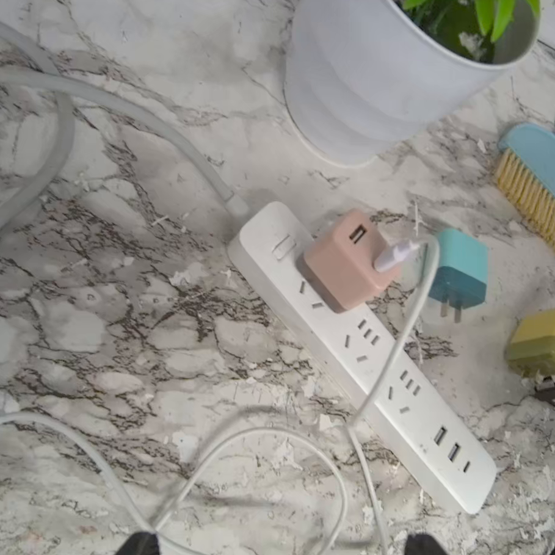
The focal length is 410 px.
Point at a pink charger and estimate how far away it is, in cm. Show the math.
Location: (348, 261)
Edges: (324, 232), (379, 295)
Size in the image = √((379 − 324)² + (295 − 232)²) = 84 px
Real size ≈ 4.1 cm
Distance from the camera = focal length × real size / size in the image = 410 × 4.1 / 84 = 20.0 cm
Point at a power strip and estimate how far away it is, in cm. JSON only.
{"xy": [364, 356], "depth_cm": 25.2}
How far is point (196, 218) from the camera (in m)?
0.26
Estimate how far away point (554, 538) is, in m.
0.32
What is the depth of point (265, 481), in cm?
24.1
